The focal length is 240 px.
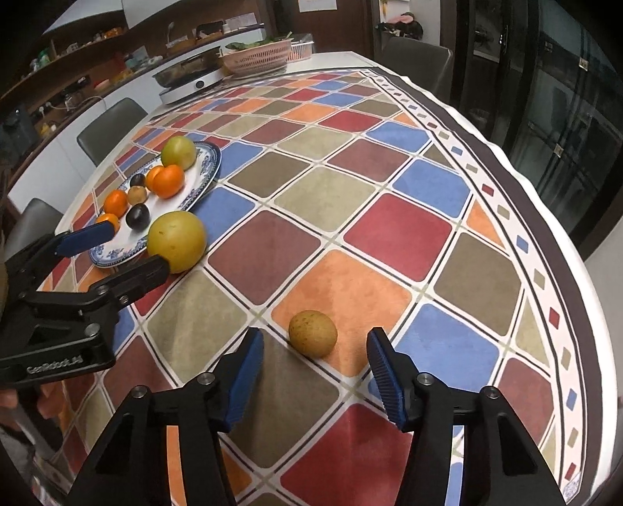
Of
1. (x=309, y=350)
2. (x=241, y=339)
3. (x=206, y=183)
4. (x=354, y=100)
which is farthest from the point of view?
(x=354, y=100)

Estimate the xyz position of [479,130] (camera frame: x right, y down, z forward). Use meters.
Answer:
(1.245, -1.045, 1.279)

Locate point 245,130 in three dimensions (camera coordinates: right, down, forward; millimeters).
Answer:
(-105, -206, 307)

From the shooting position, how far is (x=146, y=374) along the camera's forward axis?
0.135 m

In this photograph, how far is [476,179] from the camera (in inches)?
8.00

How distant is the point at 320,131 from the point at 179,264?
23.4 centimetres

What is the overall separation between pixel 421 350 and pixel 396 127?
0.914 ft

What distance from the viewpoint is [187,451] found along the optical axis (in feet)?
0.137

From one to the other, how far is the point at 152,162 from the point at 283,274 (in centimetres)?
31.9

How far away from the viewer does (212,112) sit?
40.2cm

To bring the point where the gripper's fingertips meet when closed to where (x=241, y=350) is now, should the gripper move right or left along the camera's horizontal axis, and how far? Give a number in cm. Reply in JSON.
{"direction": "left", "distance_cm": 3.3}

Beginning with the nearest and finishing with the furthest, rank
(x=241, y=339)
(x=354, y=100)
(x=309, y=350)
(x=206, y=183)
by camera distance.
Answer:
(x=309, y=350)
(x=241, y=339)
(x=206, y=183)
(x=354, y=100)

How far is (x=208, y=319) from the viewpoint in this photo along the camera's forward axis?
6.08 inches

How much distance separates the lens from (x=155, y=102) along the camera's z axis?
115.5 cm

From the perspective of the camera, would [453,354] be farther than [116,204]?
No

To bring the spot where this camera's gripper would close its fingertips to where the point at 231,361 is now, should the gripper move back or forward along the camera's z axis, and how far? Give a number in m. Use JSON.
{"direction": "back", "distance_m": 0.042}

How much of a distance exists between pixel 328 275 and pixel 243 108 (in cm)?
40.6

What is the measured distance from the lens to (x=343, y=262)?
167mm

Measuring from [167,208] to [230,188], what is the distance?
0.079 metres

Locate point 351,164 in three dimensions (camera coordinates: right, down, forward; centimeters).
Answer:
(3.6, -10.5, 22.6)

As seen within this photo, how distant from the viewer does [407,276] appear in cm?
15.5

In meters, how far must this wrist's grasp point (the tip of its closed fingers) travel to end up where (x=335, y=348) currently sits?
0.017

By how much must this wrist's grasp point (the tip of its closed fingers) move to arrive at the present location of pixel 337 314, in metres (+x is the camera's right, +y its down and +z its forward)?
(0.012, -0.008, 0.018)

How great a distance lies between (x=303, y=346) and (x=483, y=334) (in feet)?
0.386

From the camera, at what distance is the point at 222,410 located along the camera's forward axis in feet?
0.207

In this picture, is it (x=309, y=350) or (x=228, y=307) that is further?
(x=228, y=307)

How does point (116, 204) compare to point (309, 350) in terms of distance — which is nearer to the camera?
point (309, 350)
